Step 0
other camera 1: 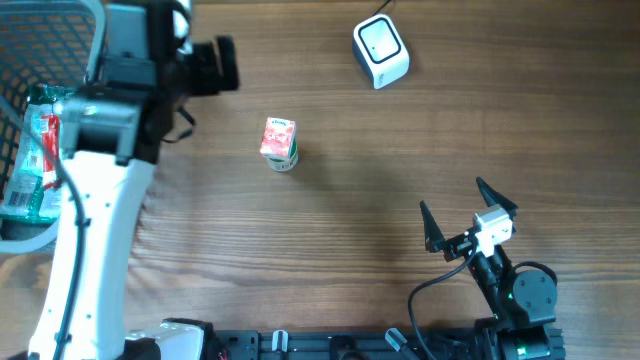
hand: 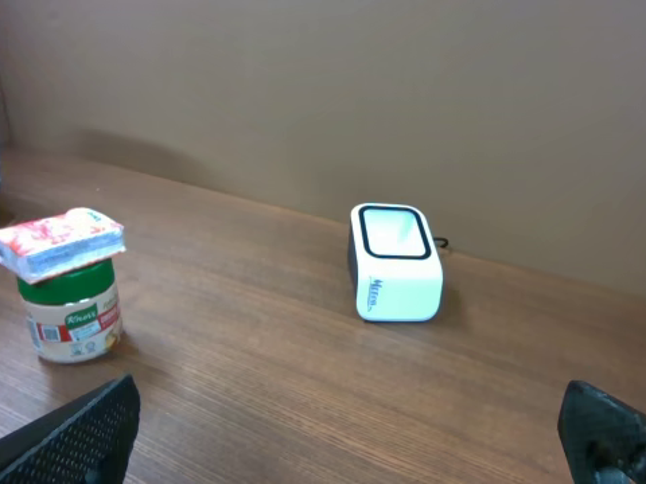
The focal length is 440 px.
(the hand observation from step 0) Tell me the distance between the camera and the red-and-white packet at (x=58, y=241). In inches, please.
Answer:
12.7 inches
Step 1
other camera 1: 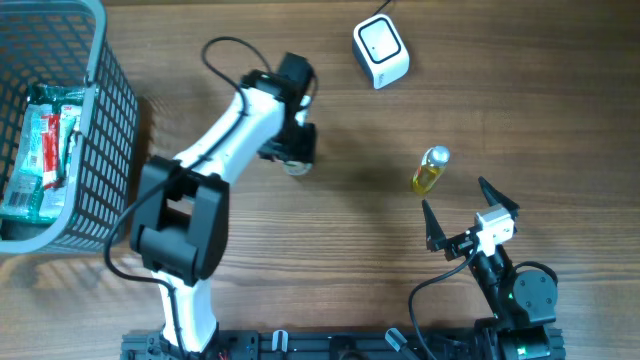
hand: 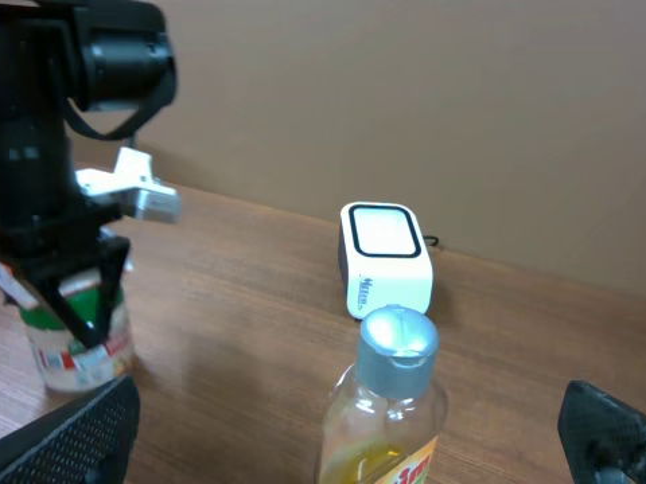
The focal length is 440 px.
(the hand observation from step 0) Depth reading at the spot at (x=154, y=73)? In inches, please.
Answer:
29.3 inches
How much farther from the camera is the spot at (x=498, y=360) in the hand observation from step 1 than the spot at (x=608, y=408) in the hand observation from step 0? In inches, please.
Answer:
13.1 inches
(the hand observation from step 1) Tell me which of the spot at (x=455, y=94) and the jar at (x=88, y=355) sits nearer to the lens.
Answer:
the jar at (x=88, y=355)
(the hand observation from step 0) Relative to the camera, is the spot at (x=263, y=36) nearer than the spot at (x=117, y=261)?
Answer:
nope
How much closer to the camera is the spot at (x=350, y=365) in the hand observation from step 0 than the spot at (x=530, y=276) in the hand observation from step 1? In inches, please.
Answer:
7.0 inches
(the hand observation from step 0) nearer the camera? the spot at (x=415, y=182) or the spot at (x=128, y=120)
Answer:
the spot at (x=415, y=182)
